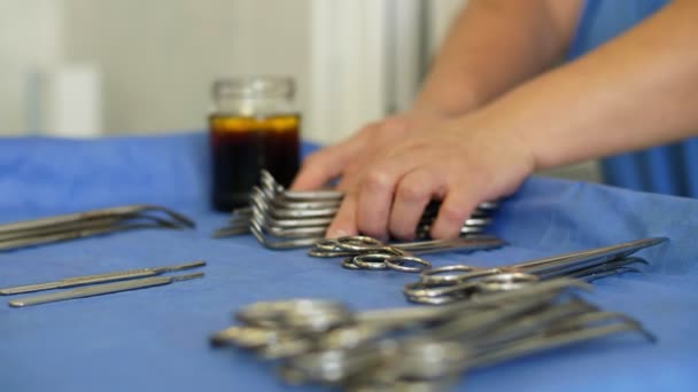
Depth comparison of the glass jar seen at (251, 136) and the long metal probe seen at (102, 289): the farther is the glass jar.
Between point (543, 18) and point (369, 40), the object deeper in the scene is point (369, 40).
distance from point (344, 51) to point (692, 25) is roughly 0.75 m
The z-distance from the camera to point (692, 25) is 1.02 m.
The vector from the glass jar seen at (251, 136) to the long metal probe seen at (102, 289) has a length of 0.38 m.
